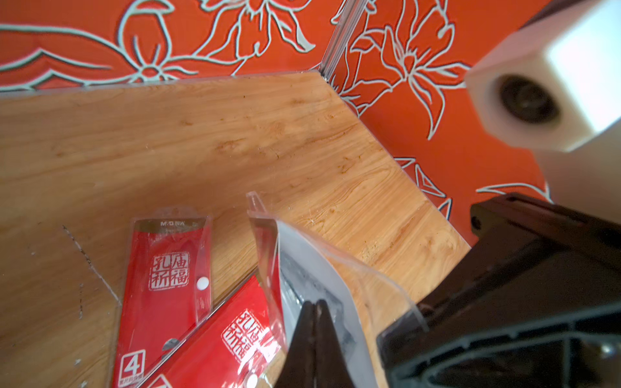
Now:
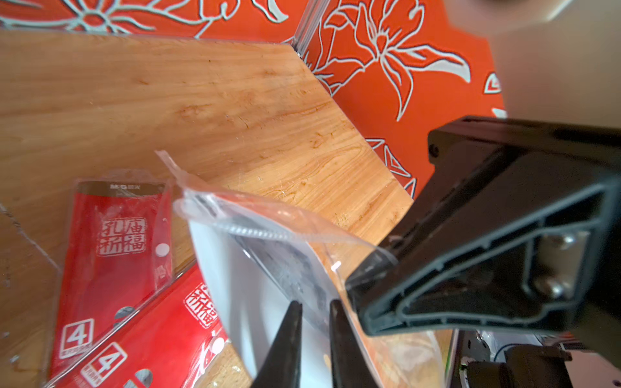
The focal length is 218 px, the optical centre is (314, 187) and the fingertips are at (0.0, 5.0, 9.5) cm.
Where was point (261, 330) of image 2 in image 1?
out of view
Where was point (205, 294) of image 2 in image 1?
[240, 329]
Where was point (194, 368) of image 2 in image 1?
out of view
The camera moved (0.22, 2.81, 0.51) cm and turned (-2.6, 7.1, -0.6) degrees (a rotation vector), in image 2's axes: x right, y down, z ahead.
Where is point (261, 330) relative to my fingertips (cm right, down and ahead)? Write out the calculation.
Match in image 1: out of view, so can't triangulate
Depth by eye ≈ 10.6 cm
Right of the camera ≈ -2.6 cm
Down from the camera ≈ 6.5 cm
Offset = (right, down, depth) − fingertips = (-2.6, 6.5, 10.6) − (0.0, 5.0, 9.5) = (-2.6, 1.5, 1.1) cm
Would the fingertips close on that exact spot? maybe
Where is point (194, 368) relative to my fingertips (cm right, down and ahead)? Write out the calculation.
Match in image 1: out of view, so can't triangulate
Depth by eye ≈ 19.7 cm
Right of the camera ≈ -10.8 cm
Down from the camera ≈ 15.4 cm
Offset = (right, down, depth) − fingertips = (-10.8, 15.4, 19.7) − (0.0, 5.0, 9.5) = (-10.8, 10.4, 10.2) cm
Would the fingertips close on that exact spot? no
